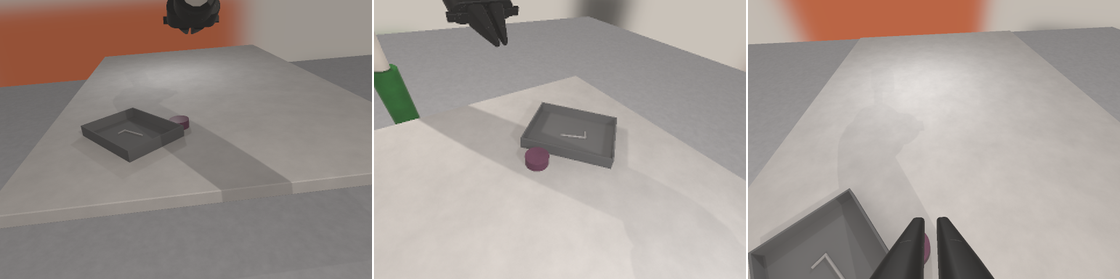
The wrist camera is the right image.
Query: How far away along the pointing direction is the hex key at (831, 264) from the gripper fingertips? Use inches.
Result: 5.7 inches
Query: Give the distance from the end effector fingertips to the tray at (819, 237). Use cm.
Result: 33.6 centimetres
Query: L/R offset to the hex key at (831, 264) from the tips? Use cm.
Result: 16.3 centimetres to the left
